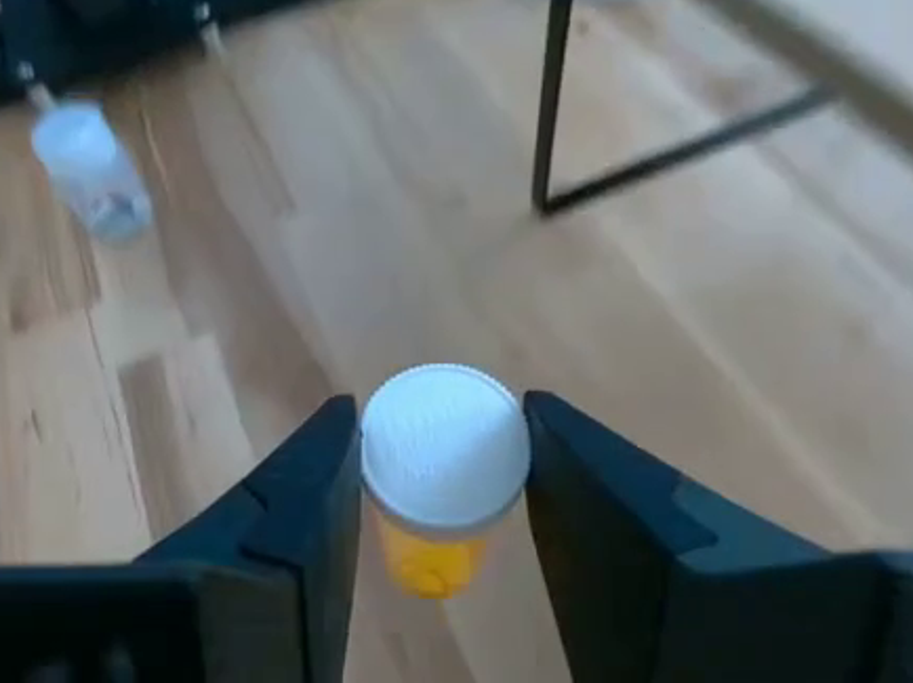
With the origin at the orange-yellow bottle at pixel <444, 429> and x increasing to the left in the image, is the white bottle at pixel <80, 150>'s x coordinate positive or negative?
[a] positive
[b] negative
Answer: a
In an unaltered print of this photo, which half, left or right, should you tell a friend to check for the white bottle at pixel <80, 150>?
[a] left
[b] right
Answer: a
